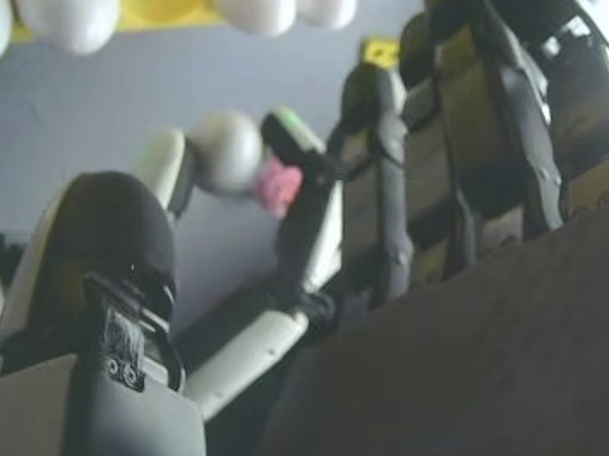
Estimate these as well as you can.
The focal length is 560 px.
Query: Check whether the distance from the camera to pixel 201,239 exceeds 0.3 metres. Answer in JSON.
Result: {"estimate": true}
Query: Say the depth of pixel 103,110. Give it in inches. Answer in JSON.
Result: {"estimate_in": 14.7}
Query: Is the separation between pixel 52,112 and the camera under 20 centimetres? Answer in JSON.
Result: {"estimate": false}
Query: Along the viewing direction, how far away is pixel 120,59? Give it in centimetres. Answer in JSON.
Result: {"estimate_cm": 34.1}
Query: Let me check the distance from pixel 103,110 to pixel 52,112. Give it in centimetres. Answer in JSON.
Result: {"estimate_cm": 2.9}
